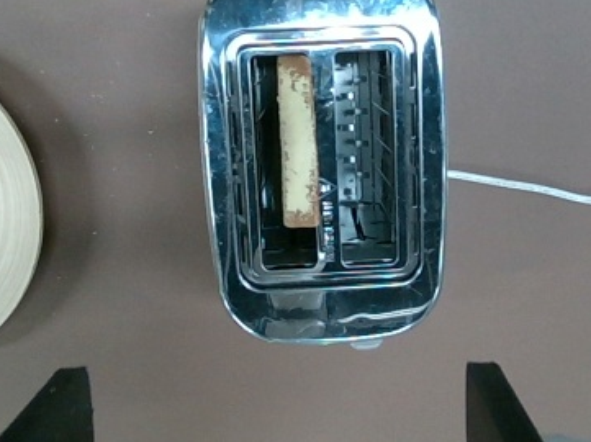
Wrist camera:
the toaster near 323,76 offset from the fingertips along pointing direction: 24.2 centimeters
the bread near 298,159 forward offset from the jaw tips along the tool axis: 23.4 centimeters
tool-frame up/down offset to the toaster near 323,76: up by 7.5 centimeters
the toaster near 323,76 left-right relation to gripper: right
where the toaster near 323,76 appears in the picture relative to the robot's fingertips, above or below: above
